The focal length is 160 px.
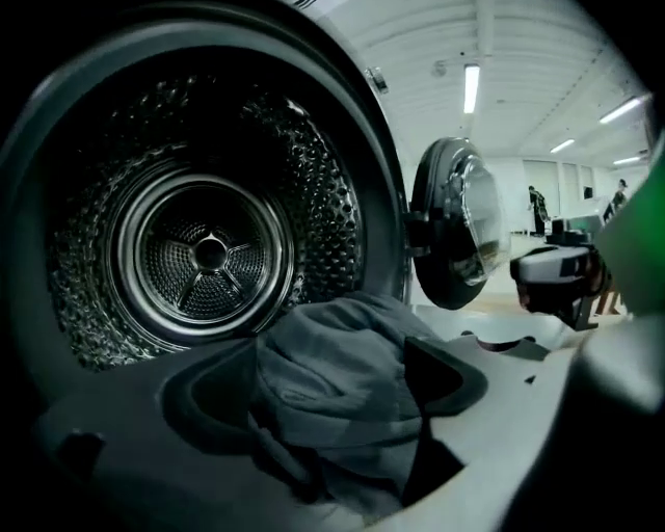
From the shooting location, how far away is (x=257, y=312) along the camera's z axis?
0.51 m

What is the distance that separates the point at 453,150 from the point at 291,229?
559mm

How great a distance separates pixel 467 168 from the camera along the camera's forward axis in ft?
0.81

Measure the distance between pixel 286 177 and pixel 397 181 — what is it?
345 mm

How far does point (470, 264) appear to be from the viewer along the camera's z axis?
278 millimetres

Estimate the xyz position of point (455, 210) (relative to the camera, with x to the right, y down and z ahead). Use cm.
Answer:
(23.5, -10.5, 24.6)

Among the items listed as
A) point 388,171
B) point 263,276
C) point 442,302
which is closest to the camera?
point 388,171

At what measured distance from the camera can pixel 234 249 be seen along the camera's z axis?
463mm

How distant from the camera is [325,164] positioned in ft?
1.17

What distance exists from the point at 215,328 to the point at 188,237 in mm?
284

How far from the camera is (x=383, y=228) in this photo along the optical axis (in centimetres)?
28.5

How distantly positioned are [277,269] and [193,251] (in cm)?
28.6

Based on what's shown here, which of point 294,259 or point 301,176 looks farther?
point 294,259

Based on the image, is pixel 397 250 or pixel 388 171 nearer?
pixel 388 171

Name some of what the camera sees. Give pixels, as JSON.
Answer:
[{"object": "grey garment", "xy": [343, 344]}]

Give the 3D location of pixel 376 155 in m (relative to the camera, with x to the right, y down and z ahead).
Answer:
(0.062, -0.156, 0.192)

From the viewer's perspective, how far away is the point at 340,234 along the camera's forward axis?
18.23 inches

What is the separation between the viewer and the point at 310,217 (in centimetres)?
51.3
